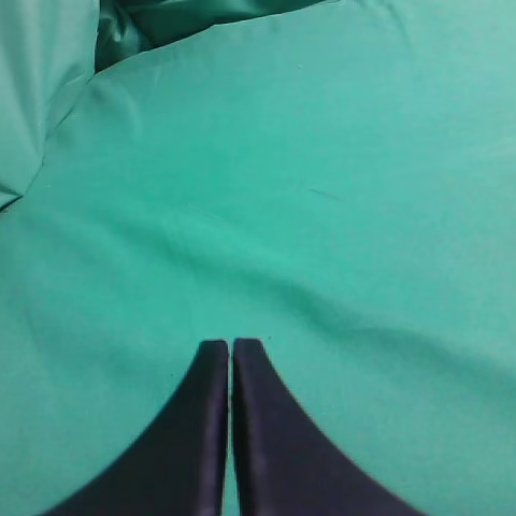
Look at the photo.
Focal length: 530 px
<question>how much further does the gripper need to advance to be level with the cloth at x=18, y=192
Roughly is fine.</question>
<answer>Approx. 13 in.</answer>
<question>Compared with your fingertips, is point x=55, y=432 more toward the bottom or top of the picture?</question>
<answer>Point x=55, y=432 is closer to the bottom edge than the fingertips.</answer>
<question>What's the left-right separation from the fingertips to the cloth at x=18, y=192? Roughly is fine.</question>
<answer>It's 7 in left.</answer>
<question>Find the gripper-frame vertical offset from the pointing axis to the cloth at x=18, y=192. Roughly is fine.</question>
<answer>Move 2 in down.</answer>
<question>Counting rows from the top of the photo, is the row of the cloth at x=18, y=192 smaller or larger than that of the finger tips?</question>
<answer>The row number is smaller for the cloth at x=18, y=192.</answer>
